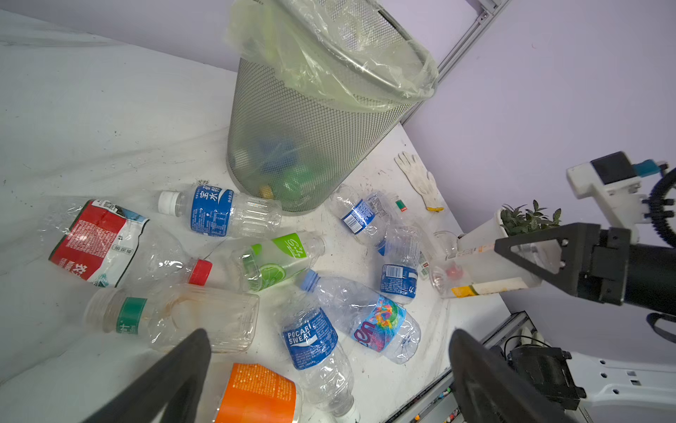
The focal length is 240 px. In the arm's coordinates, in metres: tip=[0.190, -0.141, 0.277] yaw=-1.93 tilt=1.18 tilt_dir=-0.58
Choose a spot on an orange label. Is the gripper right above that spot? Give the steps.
Orange label: pixel (259, 398)
Where the gripper would land: (229, 383)
Gap right in the image ≈ 0.032 m
Gap up in the image ≈ -0.011 m
Image right, in the arm's axes = (cos(yaw), sin(yaw)) = (cos(-1.93), sin(-1.93)) = (-0.352, -0.936)
Image up, in the arm's axes = (-sin(yaw), cos(yaw)) = (0.936, -0.352)
Move = gap right × image right + gap up × image up = 0.032 × (-0.352, -0.936) + (-0.011) × (0.936, -0.352) = (-0.022, -0.026) m
Goal = tip + move = (0.190, -0.141) + (-0.022, -0.026) = (0.168, -0.167) m
Distance to move = √((-0.022)² + (-0.026)²) = 0.034 m
Lined up (within 0.02 m)? 0.034 ≥ 0.02, so no
